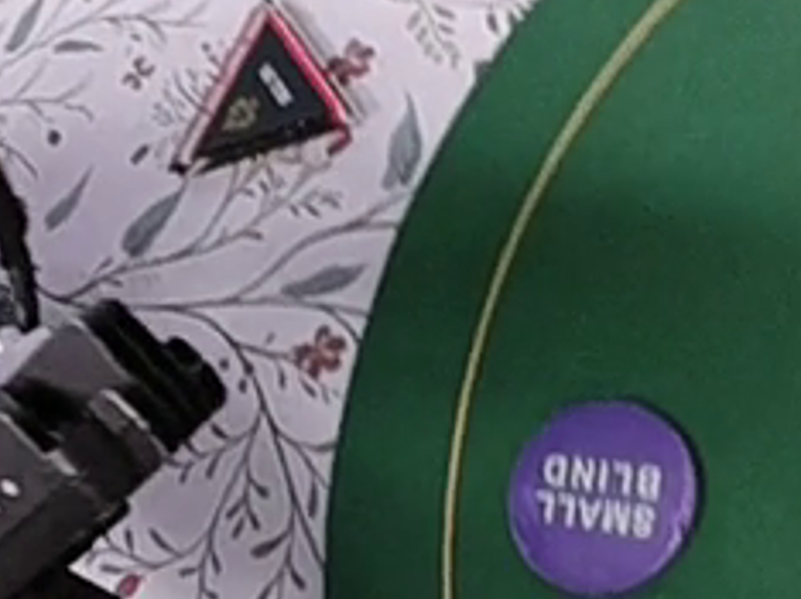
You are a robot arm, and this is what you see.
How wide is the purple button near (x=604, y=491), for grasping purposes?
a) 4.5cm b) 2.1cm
a

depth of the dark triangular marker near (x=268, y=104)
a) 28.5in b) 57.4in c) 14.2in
c

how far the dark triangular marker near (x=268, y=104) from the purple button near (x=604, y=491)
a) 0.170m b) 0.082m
a

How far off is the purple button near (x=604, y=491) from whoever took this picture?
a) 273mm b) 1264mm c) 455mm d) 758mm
a

